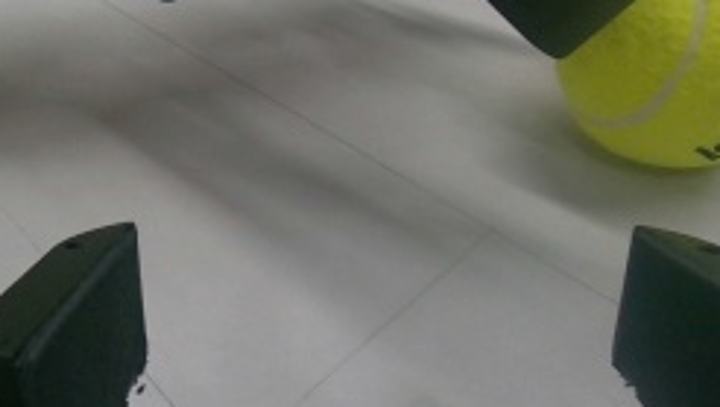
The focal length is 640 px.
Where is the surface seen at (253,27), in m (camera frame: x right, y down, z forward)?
(-0.044, -0.072, 0.261)

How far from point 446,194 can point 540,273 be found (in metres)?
0.037

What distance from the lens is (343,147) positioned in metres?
0.206

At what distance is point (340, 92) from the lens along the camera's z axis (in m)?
0.226

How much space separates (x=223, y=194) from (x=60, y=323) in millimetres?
127

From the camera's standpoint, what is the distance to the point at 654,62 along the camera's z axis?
0.153 metres

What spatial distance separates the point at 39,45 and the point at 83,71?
3.4 cm

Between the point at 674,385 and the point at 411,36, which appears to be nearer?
the point at 674,385

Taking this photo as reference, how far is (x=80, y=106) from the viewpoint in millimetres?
230

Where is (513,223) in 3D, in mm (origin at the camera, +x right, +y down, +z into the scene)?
(42, 6, 180)

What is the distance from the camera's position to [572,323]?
156 millimetres

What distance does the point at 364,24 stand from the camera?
0.257 metres

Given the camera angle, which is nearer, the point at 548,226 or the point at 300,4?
the point at 548,226

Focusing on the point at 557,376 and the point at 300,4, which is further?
the point at 300,4

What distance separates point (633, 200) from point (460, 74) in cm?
7.6

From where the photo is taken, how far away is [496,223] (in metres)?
0.180

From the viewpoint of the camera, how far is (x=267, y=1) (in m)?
0.275
